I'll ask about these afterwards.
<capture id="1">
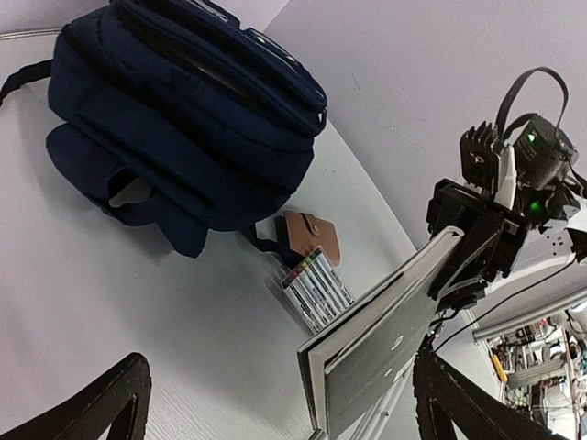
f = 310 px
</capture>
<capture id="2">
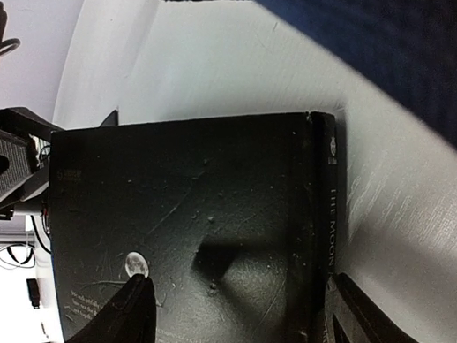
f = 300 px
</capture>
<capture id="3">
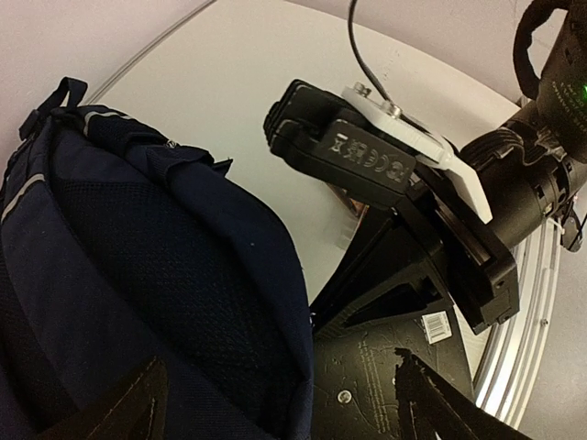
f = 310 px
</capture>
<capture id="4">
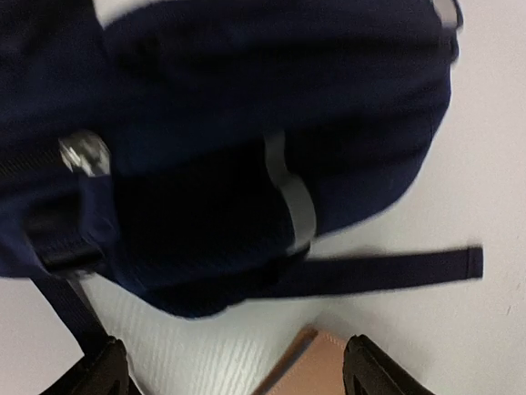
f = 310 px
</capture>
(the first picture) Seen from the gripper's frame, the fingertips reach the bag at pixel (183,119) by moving 8.8 cm left, 5.3 cm up and 19.8 cm forward.
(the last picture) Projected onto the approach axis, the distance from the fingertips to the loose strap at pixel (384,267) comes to 9.2 cm.
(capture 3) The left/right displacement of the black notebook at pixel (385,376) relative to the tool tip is 10.7 cm right.
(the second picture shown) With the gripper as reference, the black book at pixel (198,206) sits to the left.
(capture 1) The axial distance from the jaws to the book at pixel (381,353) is 7.5 cm.
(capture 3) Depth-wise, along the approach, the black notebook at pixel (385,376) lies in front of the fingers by 12.8 cm.
